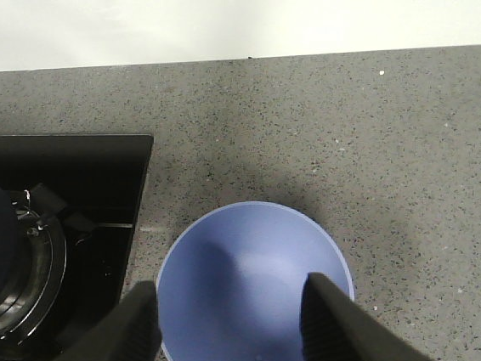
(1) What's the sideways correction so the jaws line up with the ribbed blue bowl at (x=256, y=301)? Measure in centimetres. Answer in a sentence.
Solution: To line the gripper up with the ribbed blue bowl at (x=256, y=301), it needs to move 2.4 centimeters to the right.
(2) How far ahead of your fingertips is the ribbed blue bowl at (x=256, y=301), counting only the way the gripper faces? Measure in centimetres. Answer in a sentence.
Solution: The approach depth from the fingertips to the ribbed blue bowl at (x=256, y=301) is about 21.0 centimeters.
